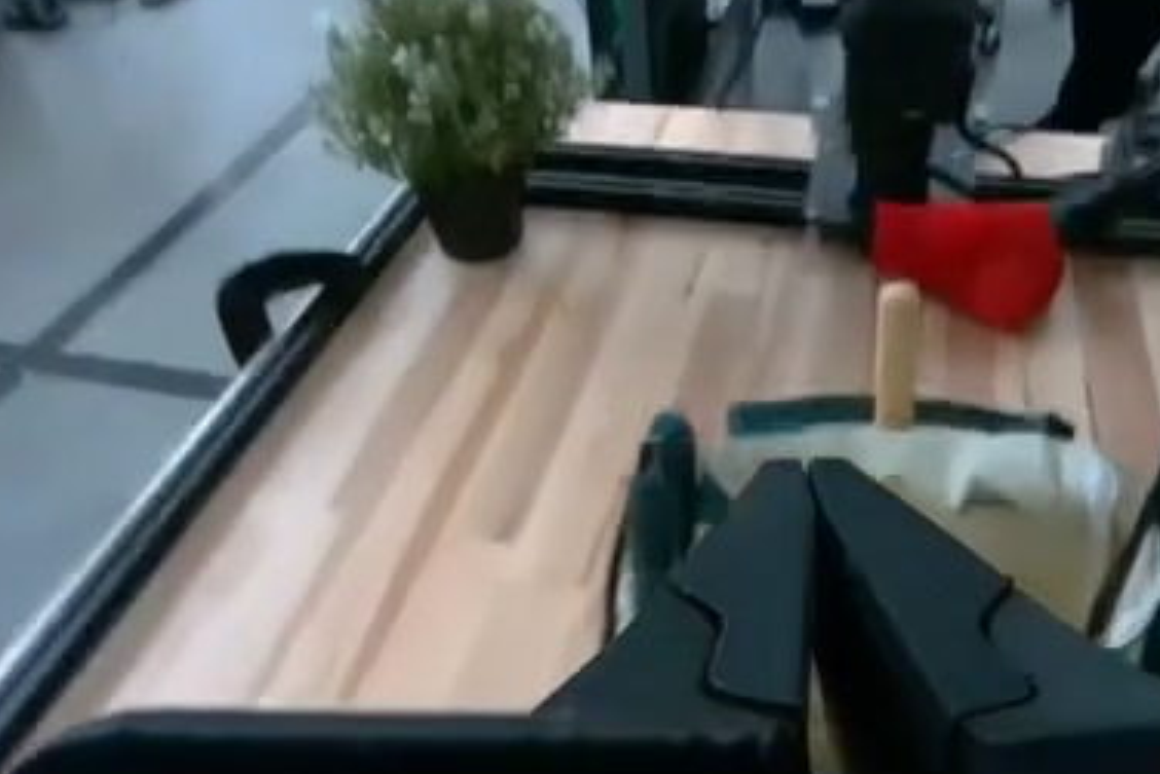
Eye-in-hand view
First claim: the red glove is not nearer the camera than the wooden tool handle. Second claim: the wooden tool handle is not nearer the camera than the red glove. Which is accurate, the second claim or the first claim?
the first claim
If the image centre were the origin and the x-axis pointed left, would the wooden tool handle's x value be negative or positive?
negative
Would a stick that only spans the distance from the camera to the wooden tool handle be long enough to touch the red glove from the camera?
no
